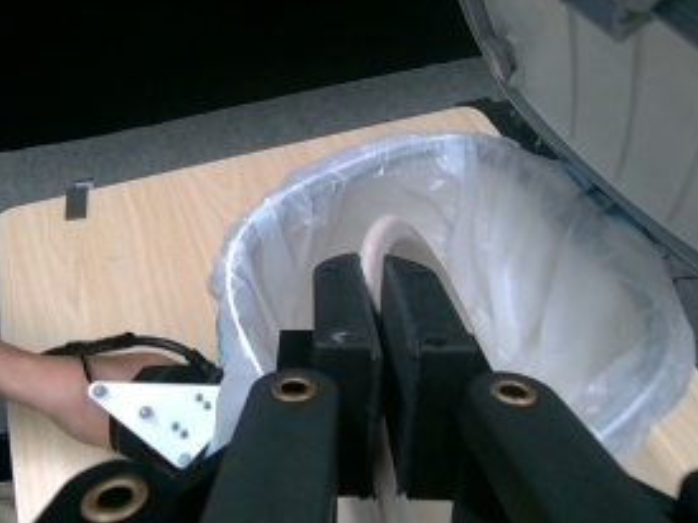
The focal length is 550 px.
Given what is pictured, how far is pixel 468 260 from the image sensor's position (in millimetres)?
383

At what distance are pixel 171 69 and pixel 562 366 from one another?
1192 mm

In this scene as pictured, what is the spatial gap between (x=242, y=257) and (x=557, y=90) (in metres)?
0.174

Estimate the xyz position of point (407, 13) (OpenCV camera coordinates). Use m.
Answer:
(0.149, -0.641, 1.433)

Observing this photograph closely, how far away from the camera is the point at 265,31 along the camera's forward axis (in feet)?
4.233

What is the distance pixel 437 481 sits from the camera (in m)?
0.078

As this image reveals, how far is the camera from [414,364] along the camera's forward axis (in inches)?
2.97

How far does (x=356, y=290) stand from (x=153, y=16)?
4.073 feet

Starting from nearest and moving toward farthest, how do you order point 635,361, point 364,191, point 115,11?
point 635,361, point 364,191, point 115,11

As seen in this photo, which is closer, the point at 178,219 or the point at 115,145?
the point at 178,219

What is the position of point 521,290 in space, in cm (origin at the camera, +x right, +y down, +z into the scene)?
(10.7, 1.8, 35.3)

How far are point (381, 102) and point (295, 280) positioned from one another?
1379 mm

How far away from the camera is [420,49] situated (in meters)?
1.544

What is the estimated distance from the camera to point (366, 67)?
1.514m

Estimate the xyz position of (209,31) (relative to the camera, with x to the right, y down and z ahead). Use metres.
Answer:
(-0.317, -0.521, 1.227)

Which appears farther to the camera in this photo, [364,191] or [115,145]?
[115,145]

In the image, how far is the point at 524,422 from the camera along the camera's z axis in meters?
0.065

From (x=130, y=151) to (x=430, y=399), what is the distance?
146.4cm

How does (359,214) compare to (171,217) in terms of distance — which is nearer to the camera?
(359,214)

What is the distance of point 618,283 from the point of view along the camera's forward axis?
297mm

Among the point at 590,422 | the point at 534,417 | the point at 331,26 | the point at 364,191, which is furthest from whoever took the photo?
the point at 331,26

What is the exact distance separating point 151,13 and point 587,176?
3.611ft

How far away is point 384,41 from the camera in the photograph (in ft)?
4.824
